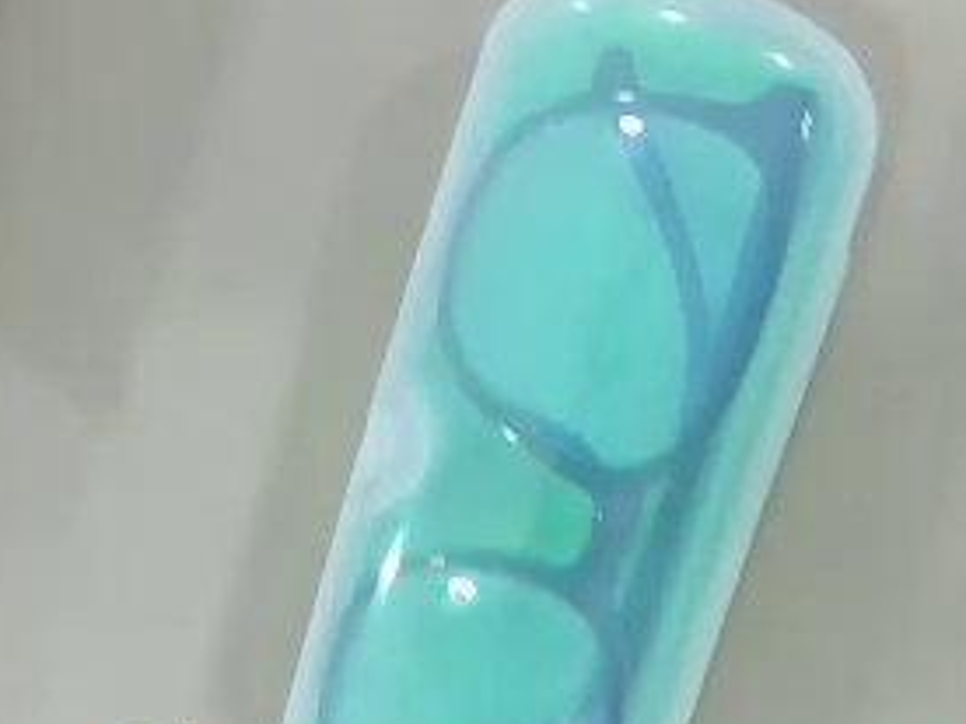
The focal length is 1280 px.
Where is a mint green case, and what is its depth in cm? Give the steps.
Pixel: (642, 218)
Opposite edges: (370, 420), (746, 541)
Size in the image = √((746 − 370)² + (541 − 420)²) = 395 px
Physical size ≈ 6.8 cm
Depth = focal length × physical size / size in the image = 1280 × 6.8 / 395 = 22.0 cm
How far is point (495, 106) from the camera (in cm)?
21.0
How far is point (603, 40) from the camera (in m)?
0.20
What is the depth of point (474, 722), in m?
0.22
